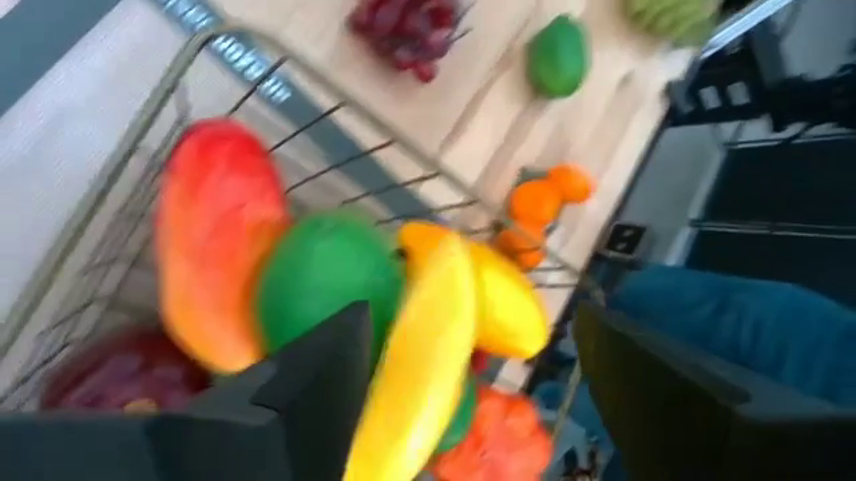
1. Going 4 centimeters along the direction the fingers point: short of the large green fruit at pixel (335, 266) still?
yes
2. State the lateral offset of the large green fruit at pixel (335, 266) with respect to the gripper tips. Answer in cm.
left by 4.8 centimeters
